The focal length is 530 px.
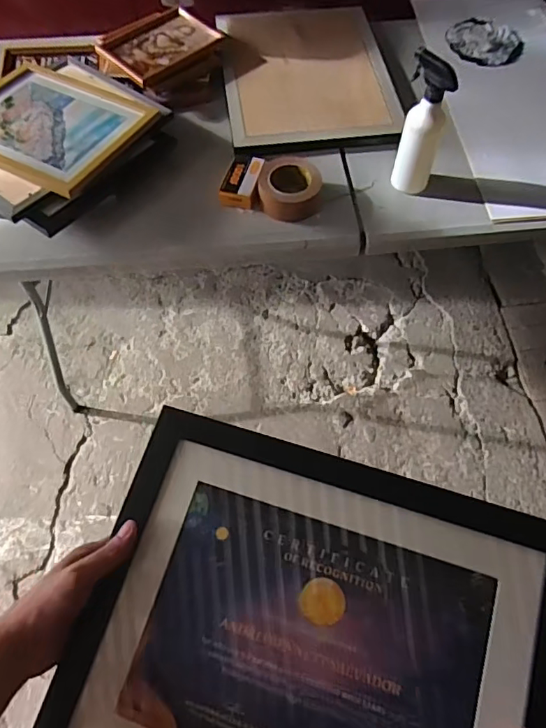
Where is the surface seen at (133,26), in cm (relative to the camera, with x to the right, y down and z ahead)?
(-30.8, -74.4, 116.1)

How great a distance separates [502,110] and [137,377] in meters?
1.200

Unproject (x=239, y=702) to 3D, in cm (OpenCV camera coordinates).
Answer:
(-2.6, 26.8, 41.6)

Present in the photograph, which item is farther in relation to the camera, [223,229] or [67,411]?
[67,411]

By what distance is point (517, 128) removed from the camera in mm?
1171

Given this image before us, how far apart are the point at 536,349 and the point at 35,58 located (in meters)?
1.598

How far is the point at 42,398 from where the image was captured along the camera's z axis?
158.3 cm

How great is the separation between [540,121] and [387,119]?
14.44 inches

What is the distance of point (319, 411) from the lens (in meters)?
1.565

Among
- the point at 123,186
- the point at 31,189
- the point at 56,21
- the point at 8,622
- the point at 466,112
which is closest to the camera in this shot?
the point at 8,622

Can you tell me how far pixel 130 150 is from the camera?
0.984 metres

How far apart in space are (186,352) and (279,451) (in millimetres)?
1213

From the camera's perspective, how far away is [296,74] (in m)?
1.144

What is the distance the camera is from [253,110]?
1086mm

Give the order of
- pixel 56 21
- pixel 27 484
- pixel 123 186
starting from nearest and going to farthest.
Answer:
pixel 123 186 < pixel 27 484 < pixel 56 21

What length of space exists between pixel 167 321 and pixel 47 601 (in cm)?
136.0

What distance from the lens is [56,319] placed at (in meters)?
1.721

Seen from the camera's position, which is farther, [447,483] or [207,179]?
[447,483]

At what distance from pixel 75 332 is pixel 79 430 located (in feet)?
1.127

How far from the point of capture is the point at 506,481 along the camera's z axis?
147.8 cm

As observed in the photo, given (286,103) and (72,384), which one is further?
(72,384)

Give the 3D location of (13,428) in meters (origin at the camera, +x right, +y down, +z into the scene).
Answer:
(-0.757, 0.188, 1.533)

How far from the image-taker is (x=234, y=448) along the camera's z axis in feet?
1.613
